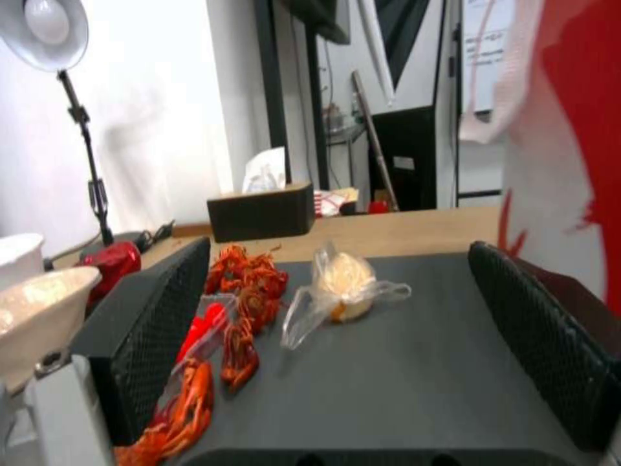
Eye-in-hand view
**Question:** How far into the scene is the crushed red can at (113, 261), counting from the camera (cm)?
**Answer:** 56cm

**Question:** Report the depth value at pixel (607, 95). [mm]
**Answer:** 182mm

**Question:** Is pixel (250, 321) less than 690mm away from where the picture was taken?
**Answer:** Yes

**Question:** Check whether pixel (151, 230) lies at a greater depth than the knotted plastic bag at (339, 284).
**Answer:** Yes

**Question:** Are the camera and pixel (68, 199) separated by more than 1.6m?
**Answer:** No

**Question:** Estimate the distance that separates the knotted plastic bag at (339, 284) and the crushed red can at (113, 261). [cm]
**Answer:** 43cm

